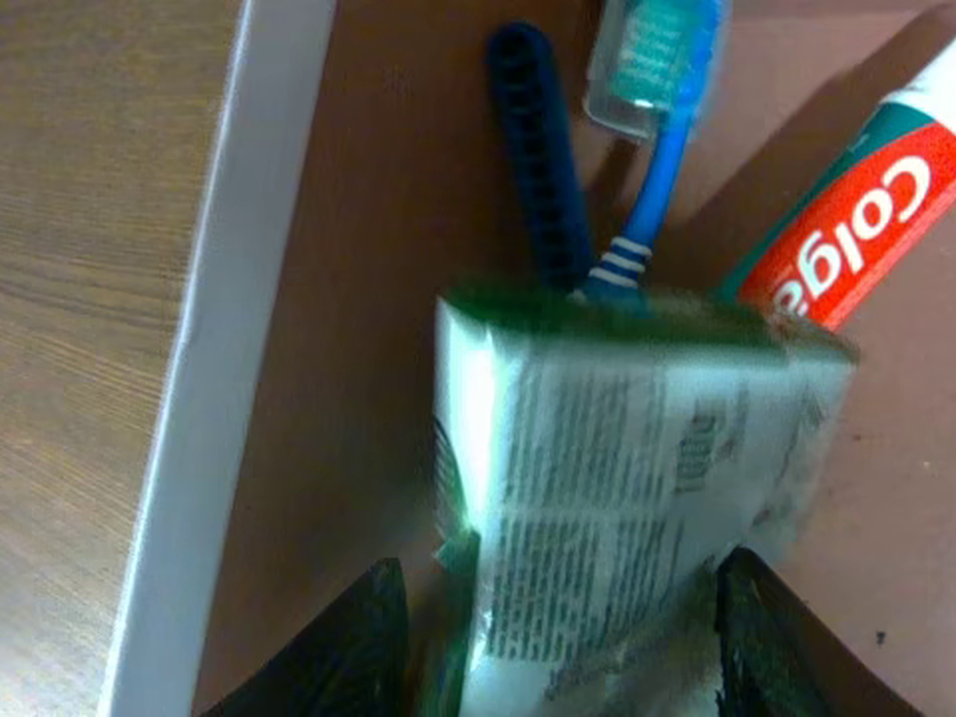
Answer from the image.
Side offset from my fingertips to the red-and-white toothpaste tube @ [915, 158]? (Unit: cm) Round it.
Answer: Around 6 centimeters right.
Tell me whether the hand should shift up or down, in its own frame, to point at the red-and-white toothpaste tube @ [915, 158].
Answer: Shift up.
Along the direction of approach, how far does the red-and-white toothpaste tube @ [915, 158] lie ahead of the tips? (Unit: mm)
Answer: 40 millimeters more.
